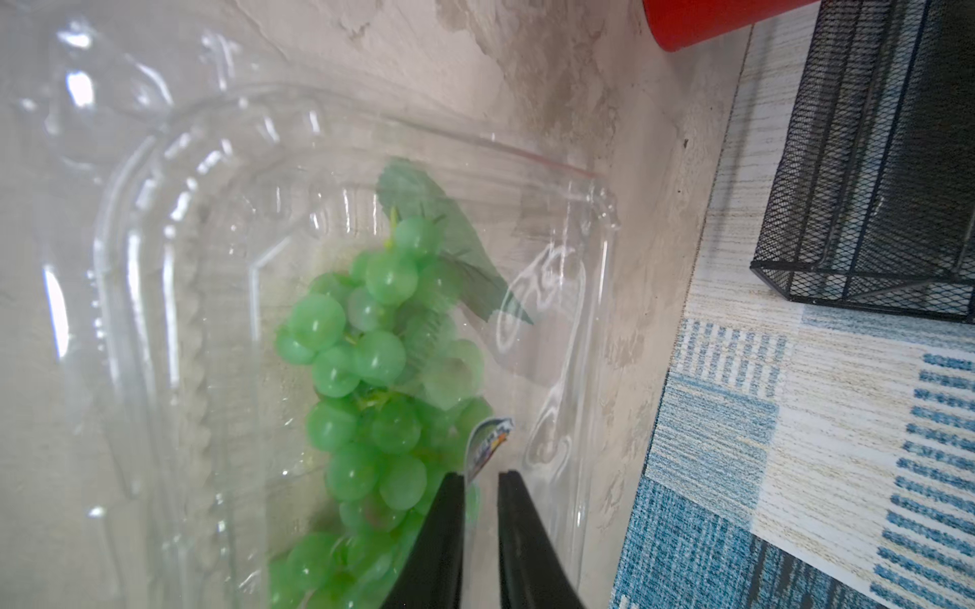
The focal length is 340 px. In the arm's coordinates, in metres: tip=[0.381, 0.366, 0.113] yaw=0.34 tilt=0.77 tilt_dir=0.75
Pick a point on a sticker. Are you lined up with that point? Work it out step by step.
Sticker: at (488, 442)
Where the gripper would land if it went straight down: (377, 406)
Offset right in the picture ≈ 0.012 m
Offset up in the picture ≈ 0.006 m (measured in the arm's xy plane; from this camera angle, the point appears below the landing spot)
Picture right, in the arm's axes = (cos(yaw), sin(yaw)) = (cos(0.34), sin(0.34)) = (0.943, 0.333)
Picture up, in the arm's axes = (-sin(yaw), cos(yaw)) = (-0.333, 0.943)
Move = offset right × picture right + offset up × picture up = 0.012 × (0.943, 0.333) + 0.006 × (-0.333, 0.943) = (0.009, 0.010) m
New position = tip + move = (0.381, 0.366) + (0.009, 0.010) = (0.390, 0.376) m
Distance to move = √(0.009² + 0.010²) = 0.013 m
Lined up (within 0.02 m)? 0.013 < 0.02, so yes
